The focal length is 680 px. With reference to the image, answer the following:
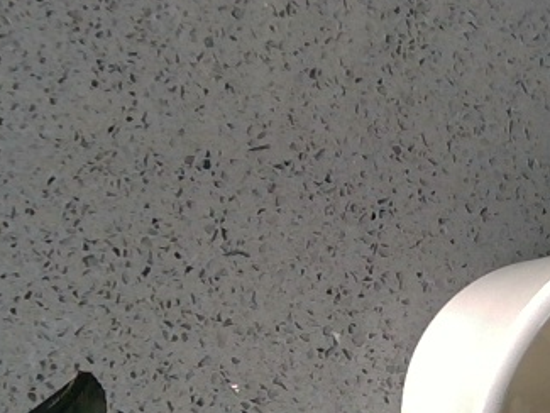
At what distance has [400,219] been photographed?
19.4cm

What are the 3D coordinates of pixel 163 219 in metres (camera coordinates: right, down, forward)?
(-0.031, 0.004, 0.193)

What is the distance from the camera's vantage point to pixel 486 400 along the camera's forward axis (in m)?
0.097

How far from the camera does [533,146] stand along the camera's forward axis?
0.198 meters

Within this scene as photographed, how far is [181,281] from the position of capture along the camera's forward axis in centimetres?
19.0

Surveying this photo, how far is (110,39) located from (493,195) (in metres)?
0.120

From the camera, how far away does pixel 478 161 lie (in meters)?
0.197

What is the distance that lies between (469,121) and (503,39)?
2.7 cm

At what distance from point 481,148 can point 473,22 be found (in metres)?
0.038

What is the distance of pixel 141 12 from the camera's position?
203 millimetres

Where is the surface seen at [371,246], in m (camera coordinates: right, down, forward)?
(0.028, 0.011, 0.193)

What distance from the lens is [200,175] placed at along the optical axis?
0.640 feet

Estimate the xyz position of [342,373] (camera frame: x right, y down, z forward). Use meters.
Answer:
(0.019, 0.047, 0.187)

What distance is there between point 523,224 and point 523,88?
0.041m

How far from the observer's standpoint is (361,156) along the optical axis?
19.7 cm

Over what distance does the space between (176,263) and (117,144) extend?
3.8 cm

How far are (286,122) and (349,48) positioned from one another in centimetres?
2.9

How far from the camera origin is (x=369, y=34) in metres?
0.203
